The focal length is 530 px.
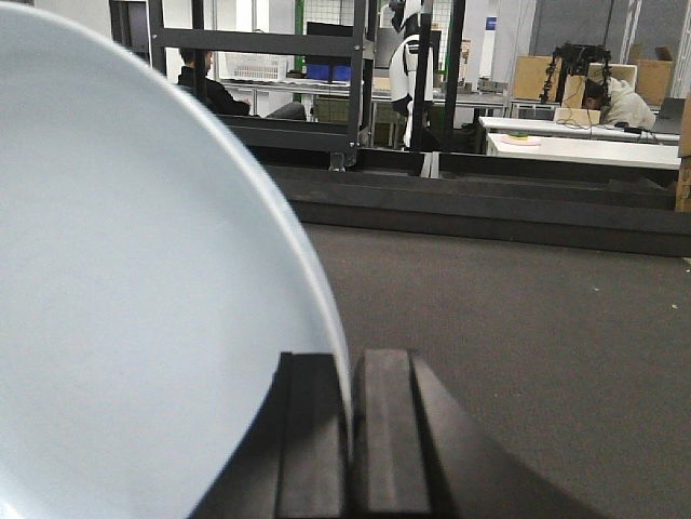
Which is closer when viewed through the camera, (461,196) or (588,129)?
(461,196)

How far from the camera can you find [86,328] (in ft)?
0.508

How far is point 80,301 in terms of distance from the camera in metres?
0.154

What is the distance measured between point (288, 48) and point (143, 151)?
5.172 feet

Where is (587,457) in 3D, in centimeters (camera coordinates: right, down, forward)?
(20.6, 18.4, 45.7)

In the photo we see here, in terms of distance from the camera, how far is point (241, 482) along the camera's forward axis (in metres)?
0.072

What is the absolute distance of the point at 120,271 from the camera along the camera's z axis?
0.153 metres

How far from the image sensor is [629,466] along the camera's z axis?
1.470 ft

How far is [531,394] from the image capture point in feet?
1.773

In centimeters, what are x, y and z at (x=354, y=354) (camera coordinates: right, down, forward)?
(1.1, 12.7, 60.2)

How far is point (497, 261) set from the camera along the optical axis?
878 millimetres

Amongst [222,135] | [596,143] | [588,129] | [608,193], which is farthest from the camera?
[588,129]

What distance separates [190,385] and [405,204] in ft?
2.811

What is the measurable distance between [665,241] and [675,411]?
488mm

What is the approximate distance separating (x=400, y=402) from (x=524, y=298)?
0.702m

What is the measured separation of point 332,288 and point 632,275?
0.475 metres

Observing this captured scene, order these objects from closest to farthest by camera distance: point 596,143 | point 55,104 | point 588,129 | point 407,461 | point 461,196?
point 407,461
point 55,104
point 461,196
point 596,143
point 588,129

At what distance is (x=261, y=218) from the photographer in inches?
4.65

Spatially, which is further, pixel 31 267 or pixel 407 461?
pixel 31 267

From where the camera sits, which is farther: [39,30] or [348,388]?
[39,30]

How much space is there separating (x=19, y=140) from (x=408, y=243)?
82.1 centimetres

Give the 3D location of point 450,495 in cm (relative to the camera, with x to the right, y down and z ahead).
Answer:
(1.3, 3.2, 6.9)

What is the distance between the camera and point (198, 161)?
0.127m
